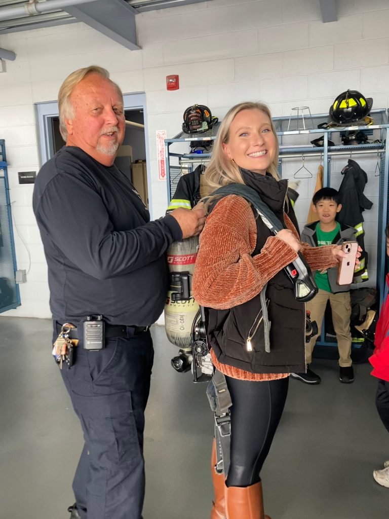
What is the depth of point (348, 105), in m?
3.514
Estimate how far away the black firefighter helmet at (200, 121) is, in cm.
410.5
